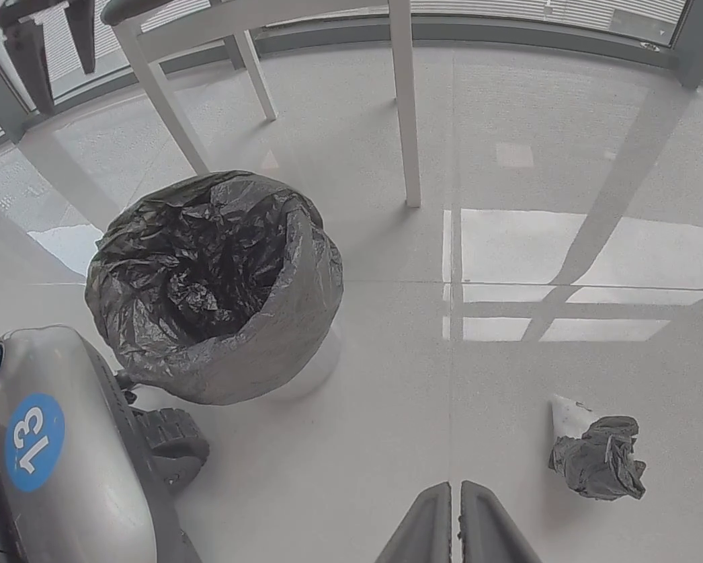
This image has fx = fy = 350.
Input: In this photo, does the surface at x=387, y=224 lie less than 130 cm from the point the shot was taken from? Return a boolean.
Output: True
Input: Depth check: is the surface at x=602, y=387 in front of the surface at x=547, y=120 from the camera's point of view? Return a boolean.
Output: True
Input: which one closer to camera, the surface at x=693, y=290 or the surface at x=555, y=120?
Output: surface at x=693, y=290
